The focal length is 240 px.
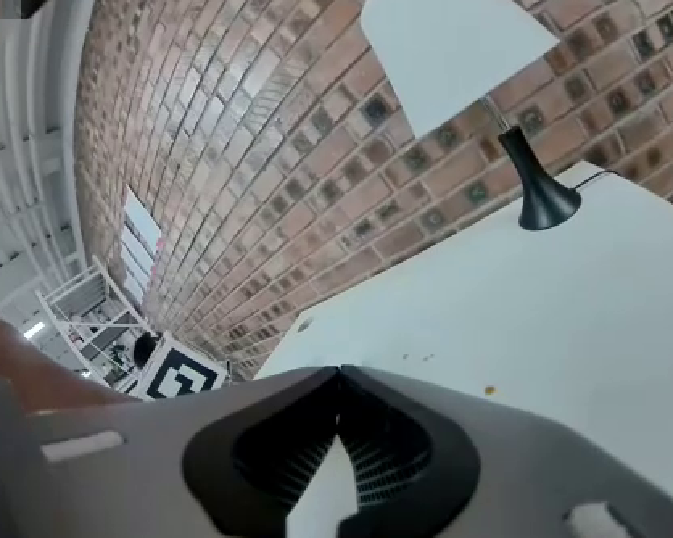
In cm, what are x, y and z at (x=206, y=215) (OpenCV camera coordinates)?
(-43.5, -17.5, 74.6)

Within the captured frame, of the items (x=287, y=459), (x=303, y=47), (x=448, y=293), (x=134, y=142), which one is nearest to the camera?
(x=287, y=459)

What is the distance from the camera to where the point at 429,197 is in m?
0.453

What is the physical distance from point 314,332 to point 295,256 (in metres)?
0.224

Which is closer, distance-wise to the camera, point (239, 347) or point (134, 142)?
point (134, 142)

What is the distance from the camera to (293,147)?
0.505 m

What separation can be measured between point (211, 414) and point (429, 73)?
312 millimetres

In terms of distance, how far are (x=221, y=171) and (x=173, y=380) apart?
60.1 cm

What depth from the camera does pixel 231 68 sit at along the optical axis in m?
0.444

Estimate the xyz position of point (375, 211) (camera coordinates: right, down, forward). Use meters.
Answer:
(0.086, -0.124, 0.515)

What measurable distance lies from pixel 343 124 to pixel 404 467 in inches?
20.13

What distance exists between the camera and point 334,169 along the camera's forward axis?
500 millimetres

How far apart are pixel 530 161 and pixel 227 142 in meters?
0.657

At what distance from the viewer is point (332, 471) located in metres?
0.220

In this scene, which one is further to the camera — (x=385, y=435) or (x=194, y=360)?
(x=194, y=360)

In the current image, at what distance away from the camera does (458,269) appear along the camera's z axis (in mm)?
361

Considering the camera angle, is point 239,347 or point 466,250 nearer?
point 466,250

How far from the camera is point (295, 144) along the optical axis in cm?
49.8

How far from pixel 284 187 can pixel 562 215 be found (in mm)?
555

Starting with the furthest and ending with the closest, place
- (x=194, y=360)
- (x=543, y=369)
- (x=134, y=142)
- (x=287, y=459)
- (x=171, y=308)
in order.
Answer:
(x=171, y=308) > (x=134, y=142) > (x=194, y=360) > (x=543, y=369) > (x=287, y=459)

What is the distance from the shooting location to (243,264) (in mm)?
799

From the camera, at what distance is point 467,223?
0.447 m

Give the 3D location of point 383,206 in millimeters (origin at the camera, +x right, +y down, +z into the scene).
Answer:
(102, -132, 502)
